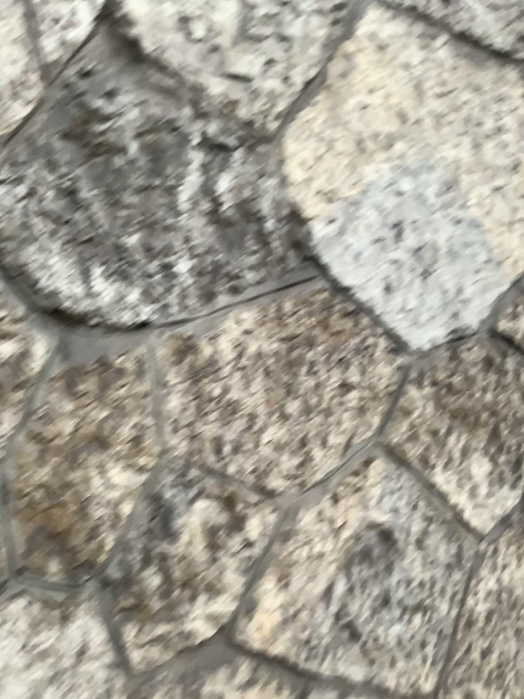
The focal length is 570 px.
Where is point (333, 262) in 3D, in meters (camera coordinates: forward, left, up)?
(1.03, -0.13, 0.14)

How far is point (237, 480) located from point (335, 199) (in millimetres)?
526

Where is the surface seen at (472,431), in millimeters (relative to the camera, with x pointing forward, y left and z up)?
(1133, -417, -177)

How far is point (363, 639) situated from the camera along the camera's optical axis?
3.64 ft

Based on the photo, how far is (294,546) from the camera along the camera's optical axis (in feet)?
3.44

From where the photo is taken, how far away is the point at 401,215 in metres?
1.06

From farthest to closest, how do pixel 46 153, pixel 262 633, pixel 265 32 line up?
1. pixel 262 633
2. pixel 265 32
3. pixel 46 153

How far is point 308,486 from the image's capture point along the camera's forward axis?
1043 millimetres

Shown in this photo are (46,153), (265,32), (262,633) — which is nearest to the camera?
(46,153)

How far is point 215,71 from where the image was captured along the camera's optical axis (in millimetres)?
946

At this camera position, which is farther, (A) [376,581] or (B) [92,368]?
(A) [376,581]

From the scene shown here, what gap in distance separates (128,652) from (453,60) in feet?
3.95

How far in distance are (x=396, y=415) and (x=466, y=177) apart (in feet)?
1.54

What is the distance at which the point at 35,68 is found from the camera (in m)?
0.87

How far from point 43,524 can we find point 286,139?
29.8 inches

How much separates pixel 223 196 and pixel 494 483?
0.77 metres

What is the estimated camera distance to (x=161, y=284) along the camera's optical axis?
0.95 m

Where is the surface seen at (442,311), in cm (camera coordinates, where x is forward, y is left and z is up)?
(109, -34, 6)

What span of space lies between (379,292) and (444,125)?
1.10 ft

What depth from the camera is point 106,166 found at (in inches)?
36.0

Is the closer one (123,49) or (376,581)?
(123,49)

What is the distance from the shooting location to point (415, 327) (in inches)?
42.4

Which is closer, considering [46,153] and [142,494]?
[46,153]
